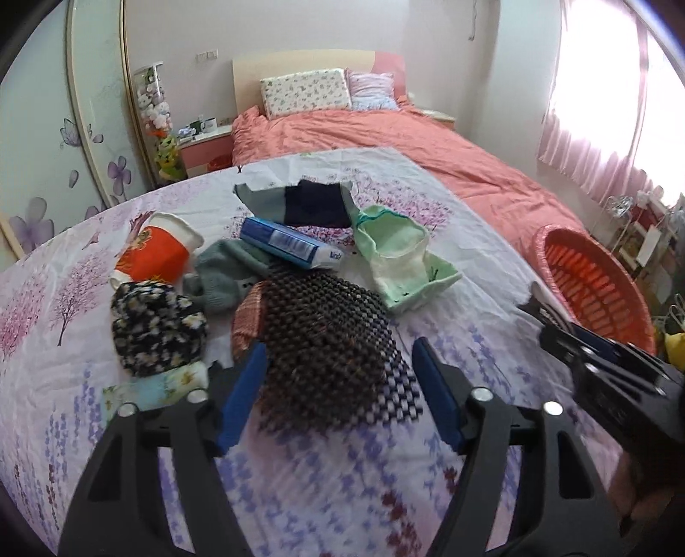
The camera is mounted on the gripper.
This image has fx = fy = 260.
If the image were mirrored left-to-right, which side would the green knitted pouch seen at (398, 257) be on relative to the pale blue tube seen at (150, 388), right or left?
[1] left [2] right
[1]

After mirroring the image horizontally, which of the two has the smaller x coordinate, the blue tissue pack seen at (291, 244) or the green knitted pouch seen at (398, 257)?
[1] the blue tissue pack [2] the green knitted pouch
[2]

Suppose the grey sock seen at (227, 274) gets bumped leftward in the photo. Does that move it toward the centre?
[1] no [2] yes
[1]

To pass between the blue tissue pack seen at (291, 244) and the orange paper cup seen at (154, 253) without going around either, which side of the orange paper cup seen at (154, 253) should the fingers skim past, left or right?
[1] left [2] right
[2]

